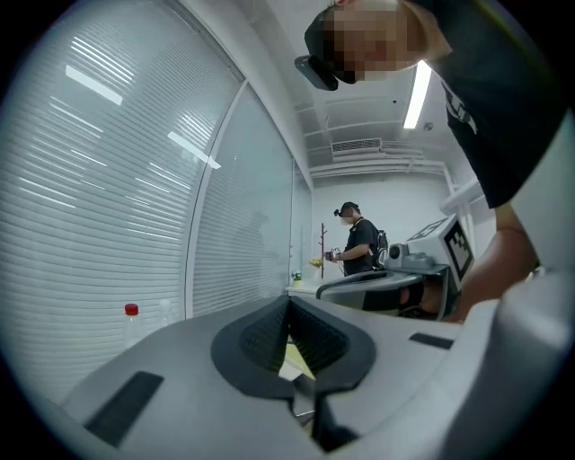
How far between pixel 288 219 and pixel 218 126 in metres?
1.14

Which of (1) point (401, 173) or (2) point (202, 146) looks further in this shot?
(1) point (401, 173)

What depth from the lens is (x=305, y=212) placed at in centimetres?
225.5

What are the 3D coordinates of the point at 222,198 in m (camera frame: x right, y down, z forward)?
(-0.349, -0.169, 0.680)

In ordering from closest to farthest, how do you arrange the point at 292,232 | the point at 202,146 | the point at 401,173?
the point at 202,146 → the point at 292,232 → the point at 401,173

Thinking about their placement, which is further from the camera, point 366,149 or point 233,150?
point 366,149

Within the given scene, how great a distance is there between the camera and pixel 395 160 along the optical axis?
79.50 inches

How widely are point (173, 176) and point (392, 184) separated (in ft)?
11.51

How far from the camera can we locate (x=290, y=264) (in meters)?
1.55

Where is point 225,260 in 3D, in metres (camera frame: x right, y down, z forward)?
(-0.333, 0.168, 0.691)

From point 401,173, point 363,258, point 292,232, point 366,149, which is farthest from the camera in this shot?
point 401,173

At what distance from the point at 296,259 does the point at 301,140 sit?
2065 mm

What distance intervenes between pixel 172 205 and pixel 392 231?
3.18m

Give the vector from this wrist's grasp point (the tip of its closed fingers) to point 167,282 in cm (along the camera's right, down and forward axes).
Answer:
(-46.2, 14.9, 28.4)

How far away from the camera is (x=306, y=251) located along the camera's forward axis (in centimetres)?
227.0

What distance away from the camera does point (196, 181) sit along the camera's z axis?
52.6 centimetres

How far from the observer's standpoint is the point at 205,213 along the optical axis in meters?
0.58

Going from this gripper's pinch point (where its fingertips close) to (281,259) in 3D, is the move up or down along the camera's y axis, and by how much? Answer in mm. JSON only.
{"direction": "down", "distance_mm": 251}

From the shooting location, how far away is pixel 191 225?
506 mm

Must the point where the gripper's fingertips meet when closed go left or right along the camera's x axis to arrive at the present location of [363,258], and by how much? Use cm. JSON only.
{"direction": "right", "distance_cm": 74.9}

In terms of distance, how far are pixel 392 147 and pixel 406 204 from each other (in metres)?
1.21

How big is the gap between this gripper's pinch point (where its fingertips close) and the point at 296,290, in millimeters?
1358

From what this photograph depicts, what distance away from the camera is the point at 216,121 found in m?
0.59

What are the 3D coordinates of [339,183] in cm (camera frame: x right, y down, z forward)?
(120.6, -105.9, 293.0)

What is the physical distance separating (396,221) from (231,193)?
300.1 cm

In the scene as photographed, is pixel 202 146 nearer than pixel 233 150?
Yes

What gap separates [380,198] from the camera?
8.253ft
